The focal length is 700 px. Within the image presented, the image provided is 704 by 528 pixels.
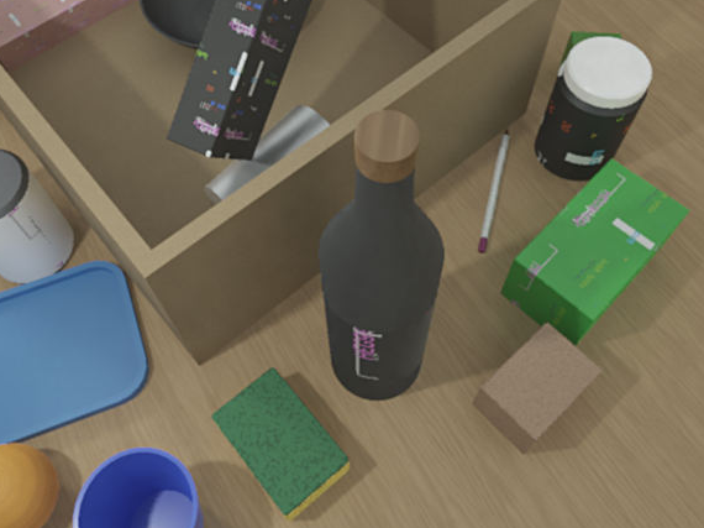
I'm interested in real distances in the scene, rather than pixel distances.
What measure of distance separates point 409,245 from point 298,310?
0.245 m

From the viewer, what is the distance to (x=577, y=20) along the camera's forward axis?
2.495ft

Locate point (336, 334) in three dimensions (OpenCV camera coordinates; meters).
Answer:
(-0.011, 0.048, 0.481)

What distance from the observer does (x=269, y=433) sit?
0.529m

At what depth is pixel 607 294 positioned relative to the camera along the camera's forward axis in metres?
0.542

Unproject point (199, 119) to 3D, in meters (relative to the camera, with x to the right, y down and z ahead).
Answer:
(-0.109, -0.103, 0.494)

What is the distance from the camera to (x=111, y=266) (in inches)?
24.43

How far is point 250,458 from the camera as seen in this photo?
521mm

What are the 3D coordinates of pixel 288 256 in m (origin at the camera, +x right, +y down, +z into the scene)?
(-0.051, -0.006, 0.559)

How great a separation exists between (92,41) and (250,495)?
51.4 cm

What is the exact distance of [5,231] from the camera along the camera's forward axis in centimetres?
54.8

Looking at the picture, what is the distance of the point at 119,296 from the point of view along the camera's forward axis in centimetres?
61.6

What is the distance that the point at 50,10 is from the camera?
0.722 m

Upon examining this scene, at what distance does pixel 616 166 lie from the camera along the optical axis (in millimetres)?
595
